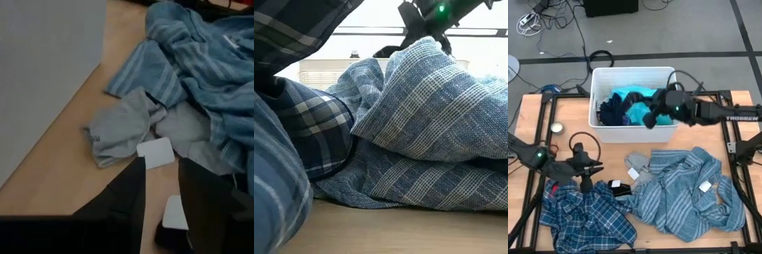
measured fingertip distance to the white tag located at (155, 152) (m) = 0.196
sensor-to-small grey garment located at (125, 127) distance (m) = 0.311
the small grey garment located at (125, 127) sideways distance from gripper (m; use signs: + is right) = -0.033
